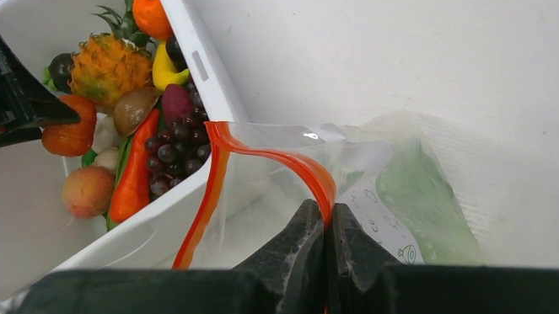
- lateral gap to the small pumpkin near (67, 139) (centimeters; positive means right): -32.2
